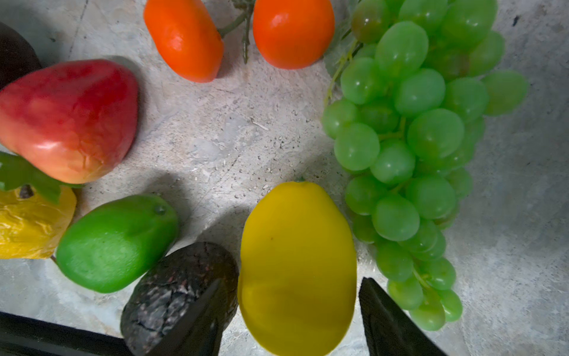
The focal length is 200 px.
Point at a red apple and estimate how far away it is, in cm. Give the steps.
Position in the image: (70, 108)
Opposite edges: (69, 62), (69, 182)
Apparent size = 182 - 62 = 120 px
Actual size ≈ 6.6 cm
Distance from the camera = focal length * actual size / apparent size = 200 * 6.6 / 120 = 11.0 cm
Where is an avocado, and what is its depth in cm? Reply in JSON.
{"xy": [172, 286], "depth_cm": 9.8}
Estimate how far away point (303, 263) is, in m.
0.084
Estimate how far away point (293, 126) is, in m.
0.134
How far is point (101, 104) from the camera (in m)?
0.116
